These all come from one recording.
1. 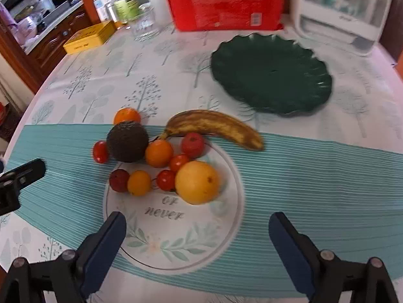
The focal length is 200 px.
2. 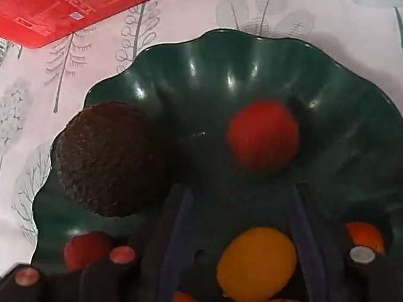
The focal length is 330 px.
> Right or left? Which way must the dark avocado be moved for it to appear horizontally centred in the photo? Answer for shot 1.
Right.
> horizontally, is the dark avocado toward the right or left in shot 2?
Left.
